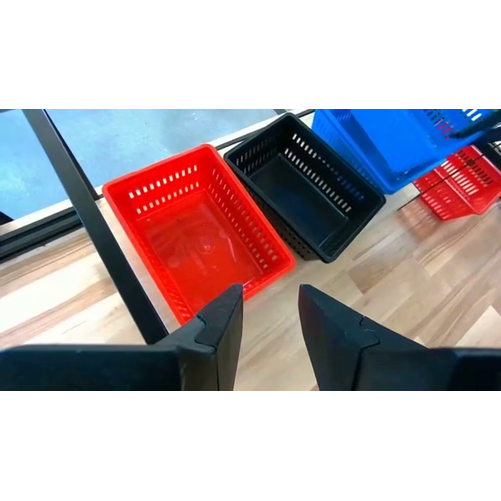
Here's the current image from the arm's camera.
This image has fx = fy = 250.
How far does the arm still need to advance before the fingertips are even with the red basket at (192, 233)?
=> ~7.2 inches
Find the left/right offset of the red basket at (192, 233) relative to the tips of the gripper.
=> 3.1 inches left
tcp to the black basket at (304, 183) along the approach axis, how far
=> ~10.2 inches
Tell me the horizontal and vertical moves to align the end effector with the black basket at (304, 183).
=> 2.4 inches right and 1.0 inches up
